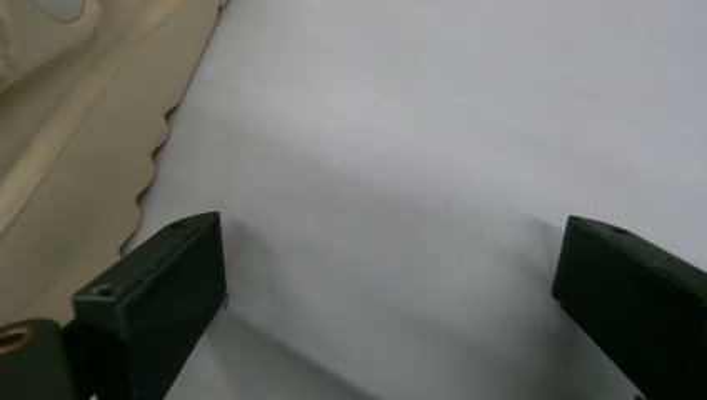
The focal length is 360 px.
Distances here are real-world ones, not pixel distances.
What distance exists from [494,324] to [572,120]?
7.6 cm

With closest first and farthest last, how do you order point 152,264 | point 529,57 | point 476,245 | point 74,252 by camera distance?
point 152,264 < point 74,252 < point 476,245 < point 529,57

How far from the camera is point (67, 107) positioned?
0.264ft

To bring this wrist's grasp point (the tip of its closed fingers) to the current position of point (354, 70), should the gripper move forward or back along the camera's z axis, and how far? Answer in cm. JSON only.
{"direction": "forward", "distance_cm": 2.5}

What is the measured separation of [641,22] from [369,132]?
0.395 ft

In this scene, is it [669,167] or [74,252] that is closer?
[74,252]

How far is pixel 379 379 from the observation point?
0.100 m

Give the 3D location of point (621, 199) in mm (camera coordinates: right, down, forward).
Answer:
(83, 0, 112)

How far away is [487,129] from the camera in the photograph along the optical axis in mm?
124

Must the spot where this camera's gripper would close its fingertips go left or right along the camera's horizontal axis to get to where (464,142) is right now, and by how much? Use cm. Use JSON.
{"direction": "right", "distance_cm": 2.9}

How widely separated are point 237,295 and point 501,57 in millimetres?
125

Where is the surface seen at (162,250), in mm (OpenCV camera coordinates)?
(-36, 10, 68)

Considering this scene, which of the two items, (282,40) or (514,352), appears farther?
(282,40)

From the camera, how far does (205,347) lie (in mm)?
88

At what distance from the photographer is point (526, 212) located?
112 mm

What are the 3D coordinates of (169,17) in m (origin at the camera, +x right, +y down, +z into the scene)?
(-0.058, -0.058, 0.115)

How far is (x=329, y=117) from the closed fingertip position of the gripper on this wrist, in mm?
43

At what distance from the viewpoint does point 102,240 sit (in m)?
0.092

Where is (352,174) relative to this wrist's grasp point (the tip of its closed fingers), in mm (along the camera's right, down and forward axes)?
(-9, -15, 8)

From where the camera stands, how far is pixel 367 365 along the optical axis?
0.331 feet

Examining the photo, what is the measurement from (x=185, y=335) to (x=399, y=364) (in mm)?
57

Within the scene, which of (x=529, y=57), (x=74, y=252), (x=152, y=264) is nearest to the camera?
(x=152, y=264)

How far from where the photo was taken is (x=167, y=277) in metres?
0.065

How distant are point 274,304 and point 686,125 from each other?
0.148m

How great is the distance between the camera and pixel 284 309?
0.107 m

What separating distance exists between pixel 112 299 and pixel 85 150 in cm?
5.2

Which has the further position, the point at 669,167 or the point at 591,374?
the point at 669,167
